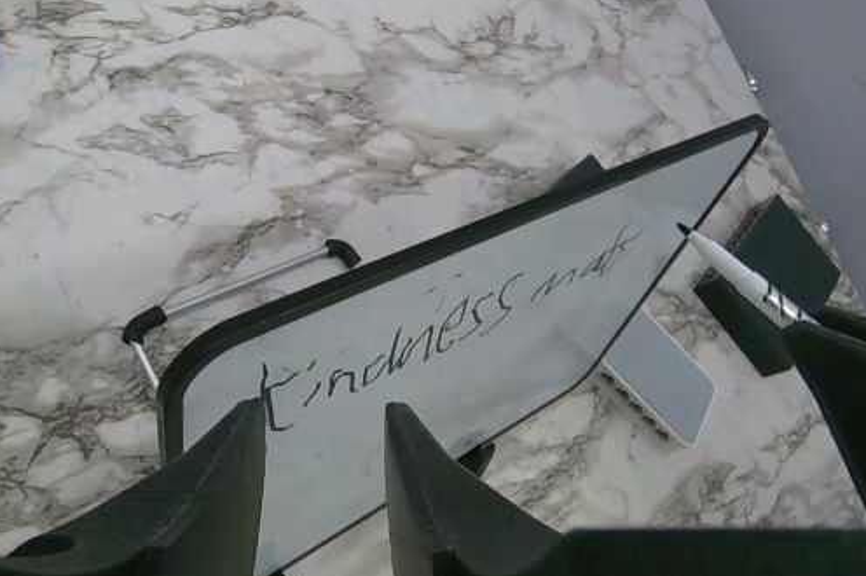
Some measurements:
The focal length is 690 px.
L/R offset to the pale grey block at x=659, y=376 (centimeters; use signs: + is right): 23.0
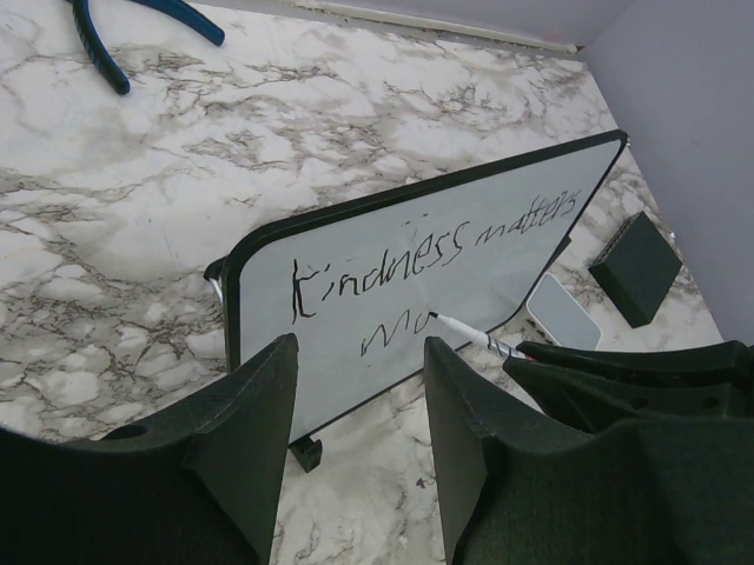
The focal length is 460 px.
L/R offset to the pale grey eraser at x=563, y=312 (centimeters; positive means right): 21.1
